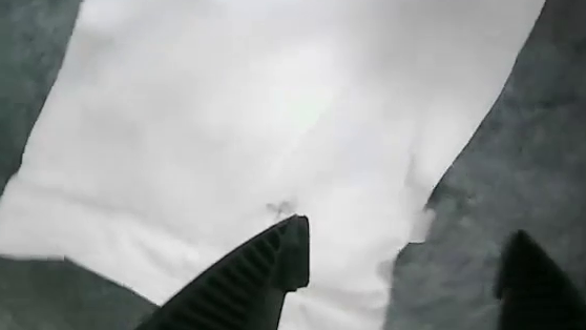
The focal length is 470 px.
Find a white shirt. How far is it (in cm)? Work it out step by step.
Pixel: (281, 80)
Opposite edges: (72, 34), (443, 175)
Size in pixels = √((443 - 72)² + (175 - 34)²) = 397 px
Actual size ≈ 16.1 cm
Distance = focal length · actual size / size in pixels = 470 · 16.1 / 397 = 19.1 cm
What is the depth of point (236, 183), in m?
0.206
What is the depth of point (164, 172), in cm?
20.6
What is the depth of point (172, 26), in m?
0.187
